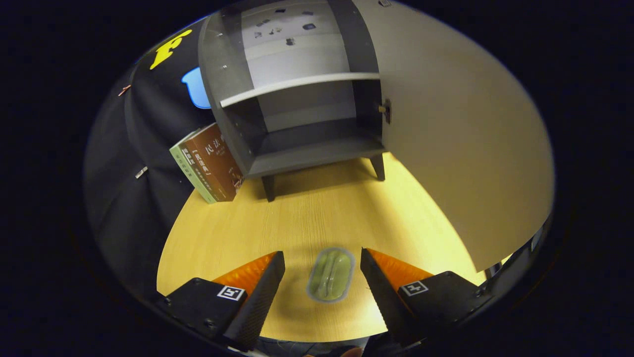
<question>Is it the case that pixel x=276, y=79 lies farther from the camera than pixel x=303, y=253? True or false?</question>
<answer>True.</answer>
<question>Work out which of pixel x=328, y=227 and pixel x=317, y=299 is closer to the camera. Answer in a sentence.</question>
<answer>Looking at pixel x=328, y=227 and pixel x=317, y=299, the camera sits closer to pixel x=317, y=299.</answer>
<question>What's the camera's distance to pixel x=241, y=281? (Unit: meters) Answer in a sentence.</question>
<answer>The depth of pixel x=241, y=281 is 0.08 meters.</answer>
<question>How far away does pixel x=370, y=197 sit from the point where this was shot? (Unit: meters) Answer in a sentence.</question>
<answer>From where the picture was taken, pixel x=370, y=197 is about 0.31 meters away.</answer>
<question>Quick one: depth of pixel x=311, y=251? (Unit: meters) Answer in a sentence.</question>
<answer>The camera sees pixel x=311, y=251 at a depth of 0.24 meters.</answer>
